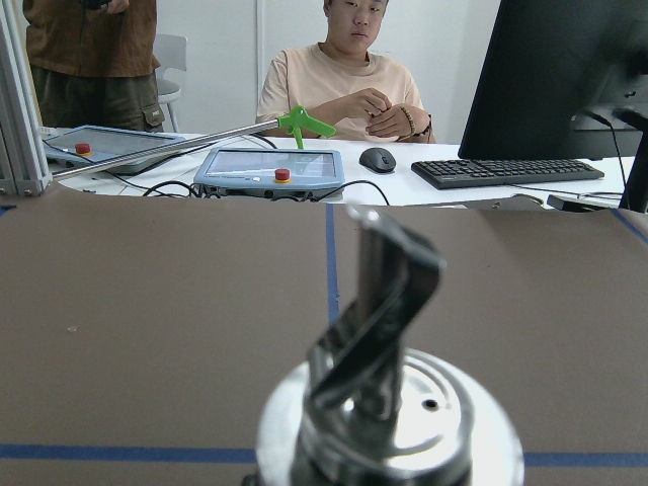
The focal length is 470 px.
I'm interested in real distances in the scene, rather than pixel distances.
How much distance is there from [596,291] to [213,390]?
394 mm

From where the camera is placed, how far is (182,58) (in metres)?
2.060

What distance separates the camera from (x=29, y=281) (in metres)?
0.442

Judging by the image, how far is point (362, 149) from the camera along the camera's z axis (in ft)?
4.039

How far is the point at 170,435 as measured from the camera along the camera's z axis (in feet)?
0.982

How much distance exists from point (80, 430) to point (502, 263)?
0.430m

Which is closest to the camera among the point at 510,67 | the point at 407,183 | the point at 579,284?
the point at 579,284

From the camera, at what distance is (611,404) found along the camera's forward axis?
344 millimetres

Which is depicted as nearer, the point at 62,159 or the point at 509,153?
the point at 509,153

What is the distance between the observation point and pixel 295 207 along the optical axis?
629 millimetres

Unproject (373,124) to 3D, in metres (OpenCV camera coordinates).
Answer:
(0.134, -0.329, 1.310)

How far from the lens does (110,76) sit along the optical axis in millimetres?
1468

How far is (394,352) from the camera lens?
6.64 inches

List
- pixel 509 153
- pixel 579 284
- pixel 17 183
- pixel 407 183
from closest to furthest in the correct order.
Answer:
pixel 579 284
pixel 17 183
pixel 509 153
pixel 407 183

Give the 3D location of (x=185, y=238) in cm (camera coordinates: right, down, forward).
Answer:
(-15.9, -0.3, 53.4)

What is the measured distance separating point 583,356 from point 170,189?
76.8 cm

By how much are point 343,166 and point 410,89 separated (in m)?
0.565

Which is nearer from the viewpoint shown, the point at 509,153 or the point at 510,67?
the point at 510,67

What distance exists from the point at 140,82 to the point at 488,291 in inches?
57.22

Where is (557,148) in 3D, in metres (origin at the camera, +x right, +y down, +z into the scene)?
(0.380, -0.153, 0.766)

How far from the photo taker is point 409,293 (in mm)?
158

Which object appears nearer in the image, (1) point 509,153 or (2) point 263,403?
(2) point 263,403

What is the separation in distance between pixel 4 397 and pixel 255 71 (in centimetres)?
230.3
